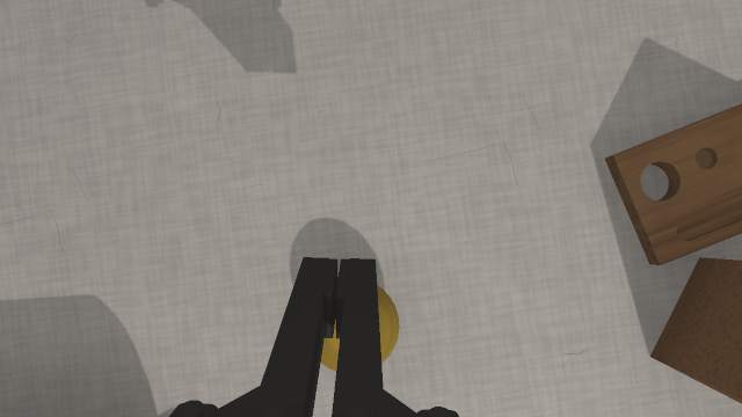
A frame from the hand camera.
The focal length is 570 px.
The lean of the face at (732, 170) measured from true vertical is 90°.
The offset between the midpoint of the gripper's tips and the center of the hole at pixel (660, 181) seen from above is 13.7 cm.
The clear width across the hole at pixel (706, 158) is 0.9 cm.
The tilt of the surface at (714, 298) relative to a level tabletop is 90°.
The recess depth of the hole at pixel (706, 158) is 0.4 cm.
